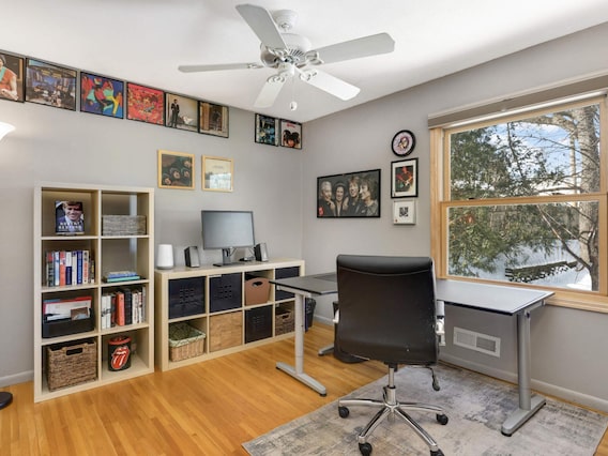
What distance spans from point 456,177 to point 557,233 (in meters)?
0.89

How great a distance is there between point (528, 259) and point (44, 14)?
12.2ft

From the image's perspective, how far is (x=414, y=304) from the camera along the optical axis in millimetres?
1849

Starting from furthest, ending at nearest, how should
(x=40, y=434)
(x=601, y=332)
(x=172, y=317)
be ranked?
(x=172, y=317) → (x=601, y=332) → (x=40, y=434)

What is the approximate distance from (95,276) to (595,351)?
142 inches

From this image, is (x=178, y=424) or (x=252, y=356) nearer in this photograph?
(x=178, y=424)

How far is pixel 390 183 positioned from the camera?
3577 millimetres

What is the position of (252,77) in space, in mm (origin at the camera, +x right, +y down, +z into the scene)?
(-454, -1305, 3001)

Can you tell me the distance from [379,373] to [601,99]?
8.27ft

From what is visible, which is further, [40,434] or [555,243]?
[555,243]

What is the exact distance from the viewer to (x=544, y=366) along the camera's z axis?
2.60 metres

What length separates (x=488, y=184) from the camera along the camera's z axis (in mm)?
2959

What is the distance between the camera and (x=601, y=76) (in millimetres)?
2309

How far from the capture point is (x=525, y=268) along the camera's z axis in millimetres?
2763

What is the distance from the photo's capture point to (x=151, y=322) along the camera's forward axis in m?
2.84

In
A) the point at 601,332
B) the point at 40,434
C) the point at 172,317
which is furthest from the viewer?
the point at 172,317

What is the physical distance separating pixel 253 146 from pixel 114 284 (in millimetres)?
2149

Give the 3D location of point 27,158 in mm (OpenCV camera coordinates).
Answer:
(-2165, -539, 2634)

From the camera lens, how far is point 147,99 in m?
3.19

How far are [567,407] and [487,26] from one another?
8.44 feet

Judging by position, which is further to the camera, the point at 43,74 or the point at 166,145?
the point at 166,145

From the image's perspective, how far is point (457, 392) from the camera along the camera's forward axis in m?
2.58

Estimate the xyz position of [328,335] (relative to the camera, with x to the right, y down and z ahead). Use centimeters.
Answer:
(26, 118, 382)
